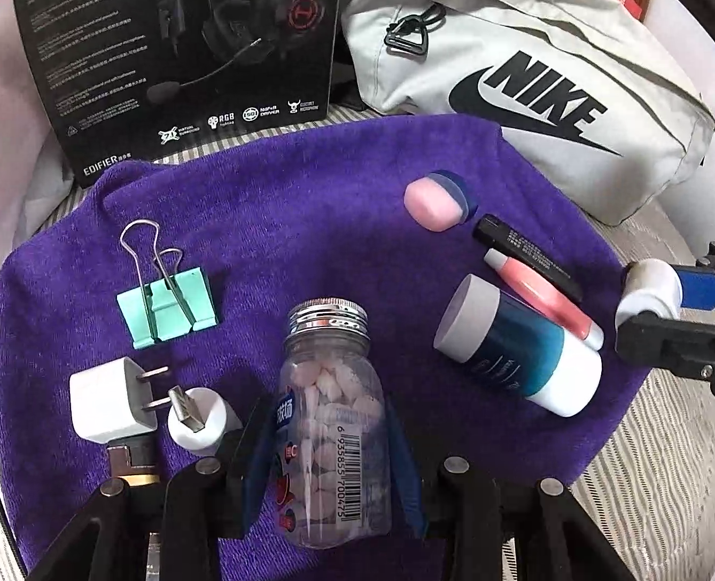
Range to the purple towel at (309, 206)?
181 mm
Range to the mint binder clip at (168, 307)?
124 mm
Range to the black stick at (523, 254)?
175 mm
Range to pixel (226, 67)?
174 mm
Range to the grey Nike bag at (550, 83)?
177 mm
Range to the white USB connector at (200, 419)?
91 mm
